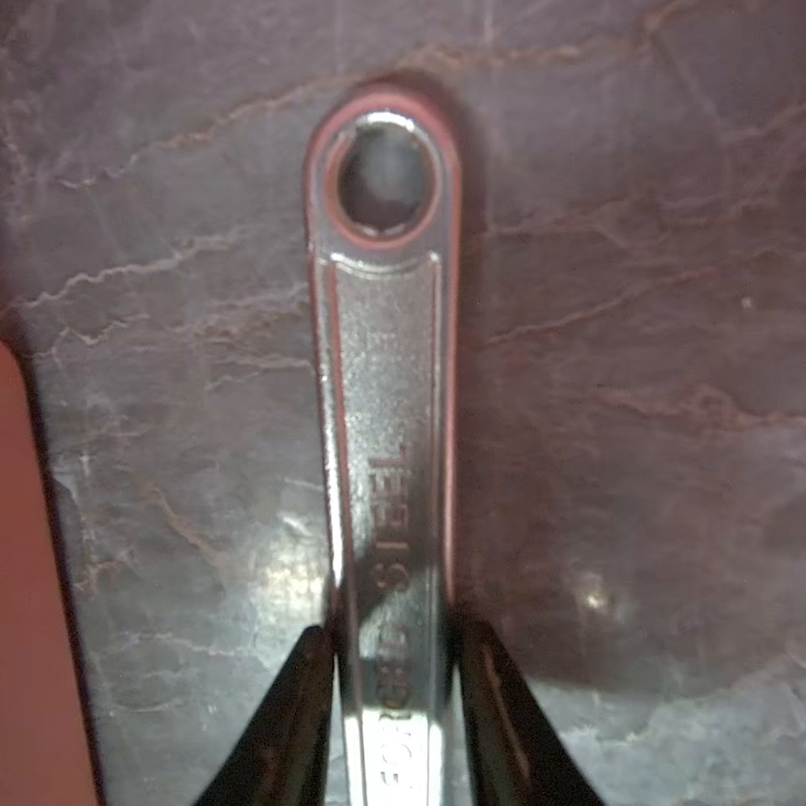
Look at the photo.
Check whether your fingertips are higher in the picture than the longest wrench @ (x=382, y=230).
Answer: No.
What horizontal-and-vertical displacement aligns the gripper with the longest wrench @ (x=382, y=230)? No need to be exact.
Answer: 0 centimeters left and 8 centimeters up.
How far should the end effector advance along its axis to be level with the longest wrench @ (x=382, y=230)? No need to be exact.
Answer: 2 centimeters.
